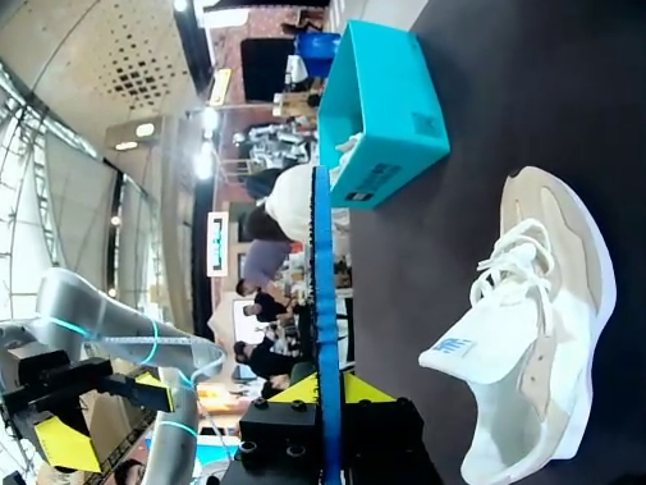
Where along the depth axis is the spot at (x=216, y=64), counting from the camera?
4.94 meters
Quick check: how far is the spot at (x=206, y=200) from the spot at (x=161, y=101)?
2.89 meters
nearer the camera? the spot at (x=472, y=261) or the spot at (x=393, y=296)
The spot at (x=472, y=261)
